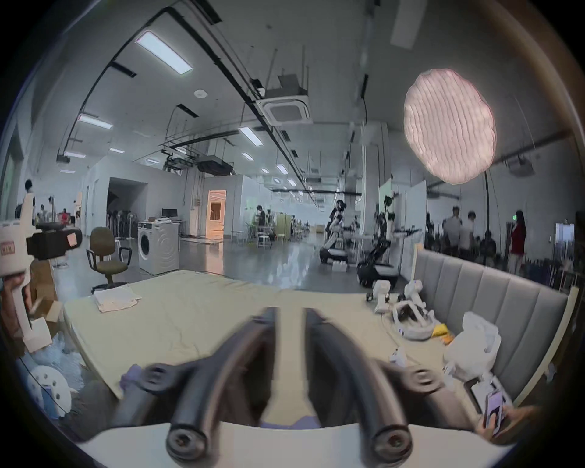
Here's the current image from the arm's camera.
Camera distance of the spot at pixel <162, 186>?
approximately 601.7 centimeters
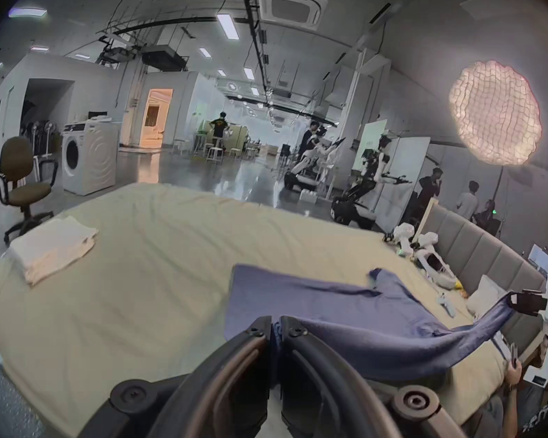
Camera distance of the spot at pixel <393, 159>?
approximately 316.6 centimeters
